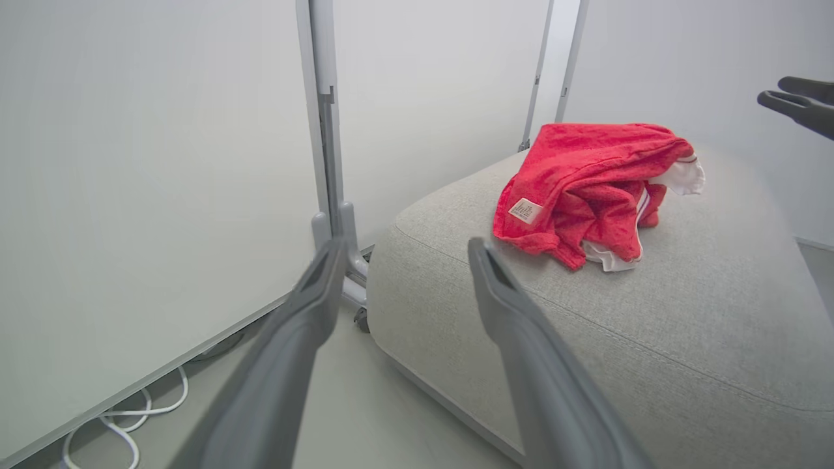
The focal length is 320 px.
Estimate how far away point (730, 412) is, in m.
0.247
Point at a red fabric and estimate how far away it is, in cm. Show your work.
Location: (591, 161)
Opposite edges: (554, 257), (622, 124)
Size in the image = √((622 − 554)² + (257 − 124)²) = 149 px
True size ≈ 17.4 cm
Depth = focal length × true size / size in the image = 320 × 17.4 / 149 = 37.4 cm
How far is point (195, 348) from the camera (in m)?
0.576
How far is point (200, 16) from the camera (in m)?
0.431
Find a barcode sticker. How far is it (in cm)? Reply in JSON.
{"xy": [525, 210], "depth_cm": 35.9}
